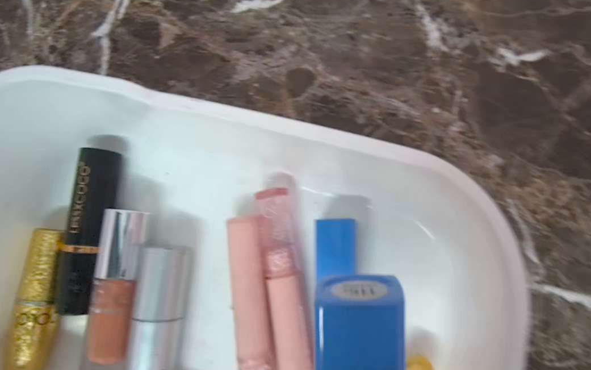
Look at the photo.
Input: Which sits further from the lens, the blue-to-pink square lipstick at <359, 358> or pixel <232, 329>?
Output: Pixel <232, 329> is the farther one.
Input: Distance from camera to pixel <244, 248>: does it exceed 40 cm?
Output: nope
Input: Pixel <221, 123> further away than pixel <487, 58>?
Output: nope
Input: When you look at this picture and think about how far things are from the camera, which would you say is nearer, pixel <540, 139> or pixel <508, 305>?
Output: Pixel <508, 305>.
